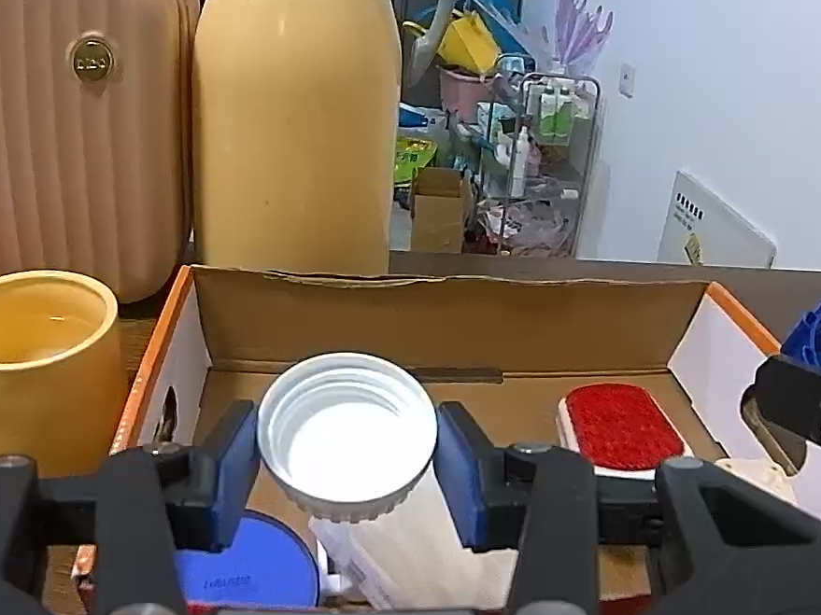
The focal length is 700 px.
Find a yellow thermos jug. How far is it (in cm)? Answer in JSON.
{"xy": [301, 73], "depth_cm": 40.4}
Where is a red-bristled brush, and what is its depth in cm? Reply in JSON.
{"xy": [617, 426], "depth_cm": 30.3}
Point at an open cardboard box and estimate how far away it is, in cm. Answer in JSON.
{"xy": [445, 315], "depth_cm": 40.6}
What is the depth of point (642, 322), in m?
0.415
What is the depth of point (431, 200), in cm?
215.8
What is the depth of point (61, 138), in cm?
40.3
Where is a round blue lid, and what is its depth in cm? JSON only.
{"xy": [250, 564], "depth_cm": 24.6}
